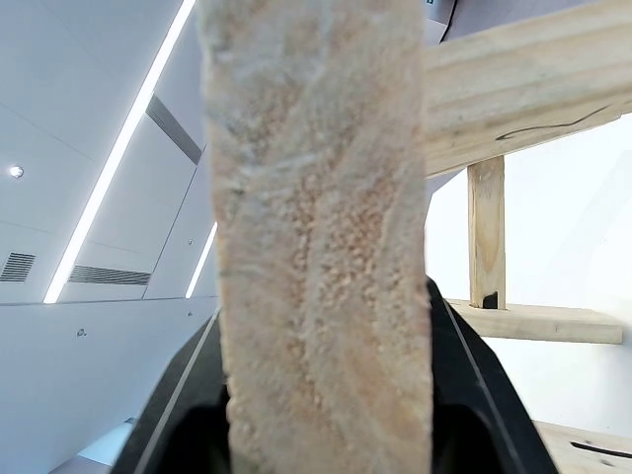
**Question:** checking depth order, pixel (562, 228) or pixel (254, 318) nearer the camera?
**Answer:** That would be pixel (254, 318).

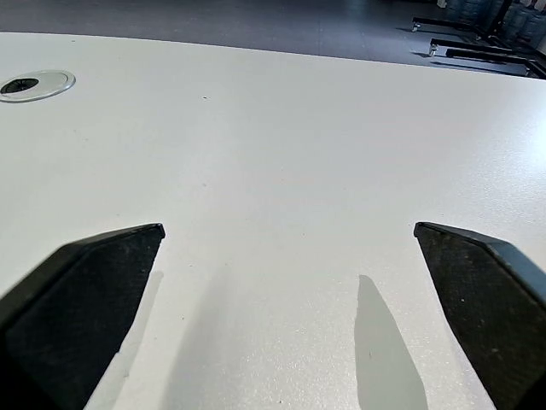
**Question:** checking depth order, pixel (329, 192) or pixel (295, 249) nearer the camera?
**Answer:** That would be pixel (295, 249).

